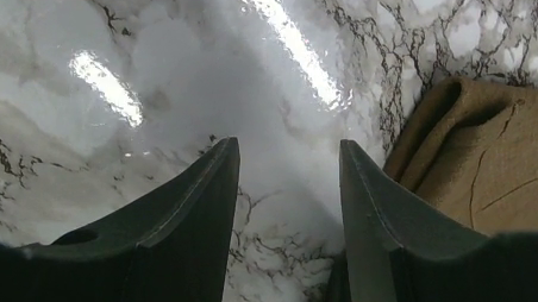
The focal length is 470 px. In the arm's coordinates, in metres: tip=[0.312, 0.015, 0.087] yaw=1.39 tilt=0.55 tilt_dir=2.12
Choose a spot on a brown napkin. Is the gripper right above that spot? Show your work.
Brown napkin: at (504, 157)
Going straight down, the gripper lands at: (226, 60)
Gap right in the image ≈ 0.172 m
Gap up in the image ≈ -0.098 m
Image right, in the arm's axes = (cos(yaw), sin(yaw)) = (cos(1.39), sin(1.39)) = (0.180, 0.984)
Image up, in the arm's axes = (-sin(yaw), cos(yaw)) = (-0.984, 0.180)
Move = gap right × image right + gap up × image up = 0.172 × (0.180, 0.984) + (-0.098) × (-0.984, 0.180) = (0.127, 0.152) m
Target = tip + move = (0.312, 0.015) + (0.127, 0.152) = (0.439, 0.167) m
Length of the move = √(0.127² + 0.152²) = 0.198 m
Lined up (within 0.02 m)? 0.198 ≥ 0.02, so no
